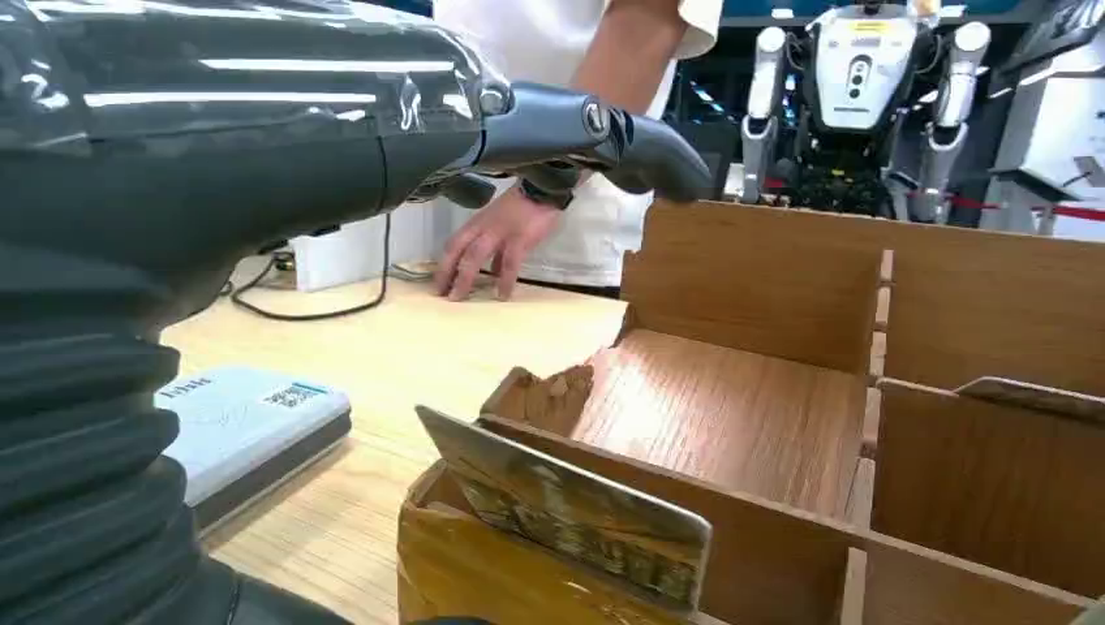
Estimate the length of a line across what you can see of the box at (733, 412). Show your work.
Real size: about 14.8 cm
Edges: (484, 411), (1061, 414)
Size in pixels = sqrt((1061 - 484)^2 + (414 - 411)^2) = 577 px
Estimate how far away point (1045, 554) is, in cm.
15.0
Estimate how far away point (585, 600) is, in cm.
11.8
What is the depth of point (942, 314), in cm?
20.8
